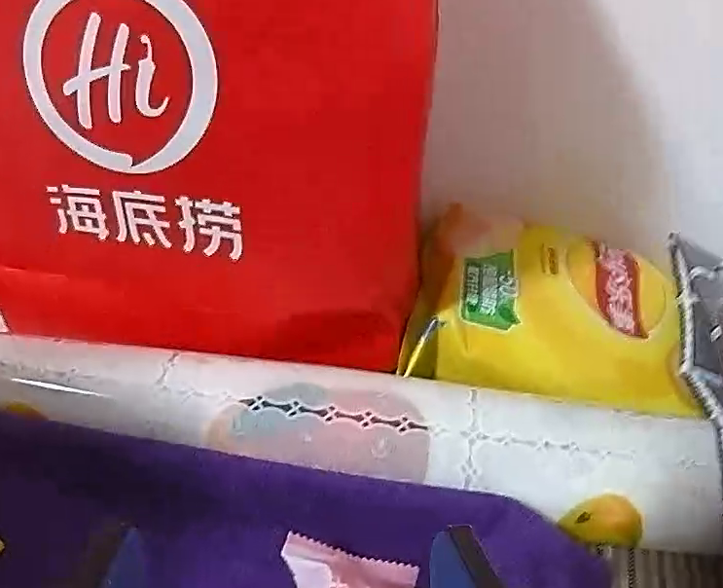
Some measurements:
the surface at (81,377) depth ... 226 mm
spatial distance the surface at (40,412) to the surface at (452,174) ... 241 mm
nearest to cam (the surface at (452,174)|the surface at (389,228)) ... the surface at (389,228)
